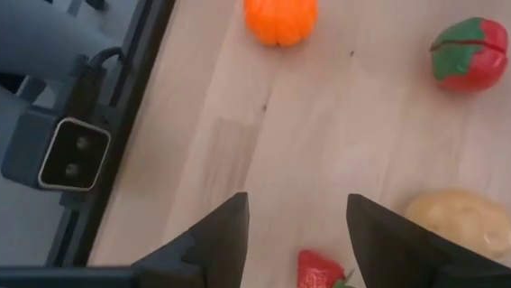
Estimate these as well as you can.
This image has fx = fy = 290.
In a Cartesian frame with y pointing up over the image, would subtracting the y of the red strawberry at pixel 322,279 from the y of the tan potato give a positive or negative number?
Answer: Positive.
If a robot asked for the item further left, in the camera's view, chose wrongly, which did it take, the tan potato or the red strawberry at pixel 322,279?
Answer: The tan potato.
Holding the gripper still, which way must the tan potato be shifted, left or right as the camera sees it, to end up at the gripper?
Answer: Left.
